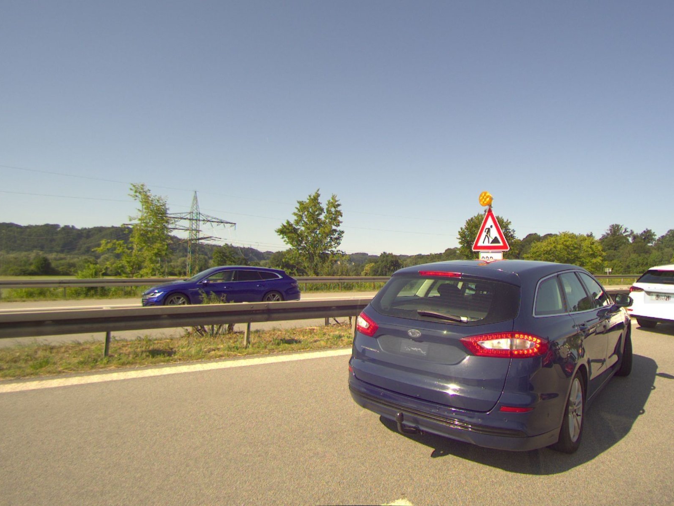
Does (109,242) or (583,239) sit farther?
(583,239)

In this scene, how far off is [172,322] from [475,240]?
7.41 meters

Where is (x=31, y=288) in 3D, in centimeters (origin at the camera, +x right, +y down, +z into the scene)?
(-1321, 147, 1894)

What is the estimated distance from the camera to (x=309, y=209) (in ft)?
93.4

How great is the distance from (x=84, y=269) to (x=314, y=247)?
12.8 m

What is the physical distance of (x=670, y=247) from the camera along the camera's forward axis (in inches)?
2377

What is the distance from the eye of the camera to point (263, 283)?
1344 centimetres

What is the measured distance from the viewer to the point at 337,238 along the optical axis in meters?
28.2

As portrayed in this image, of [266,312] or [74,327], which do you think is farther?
[266,312]

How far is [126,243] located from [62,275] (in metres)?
7.60

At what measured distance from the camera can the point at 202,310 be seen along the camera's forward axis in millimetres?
6318

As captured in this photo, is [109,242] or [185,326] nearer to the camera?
[185,326]

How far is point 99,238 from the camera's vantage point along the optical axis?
2138 centimetres

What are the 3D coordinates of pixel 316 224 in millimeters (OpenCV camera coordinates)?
(-1476, -2007, 30664)

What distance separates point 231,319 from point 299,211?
21845 millimetres

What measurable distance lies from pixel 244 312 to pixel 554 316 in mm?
4601

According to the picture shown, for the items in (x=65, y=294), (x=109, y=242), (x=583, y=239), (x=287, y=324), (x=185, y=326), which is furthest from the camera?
(x=583, y=239)

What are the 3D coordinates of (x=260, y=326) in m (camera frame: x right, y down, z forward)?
(-1.84, 1.71, 10.25)

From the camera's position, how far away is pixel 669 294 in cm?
802

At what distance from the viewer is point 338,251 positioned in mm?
28899

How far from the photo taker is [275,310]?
673 cm

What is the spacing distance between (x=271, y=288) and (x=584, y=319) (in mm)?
10837

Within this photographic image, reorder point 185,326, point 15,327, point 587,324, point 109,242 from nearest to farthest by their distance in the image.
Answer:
point 587,324 < point 15,327 < point 185,326 < point 109,242
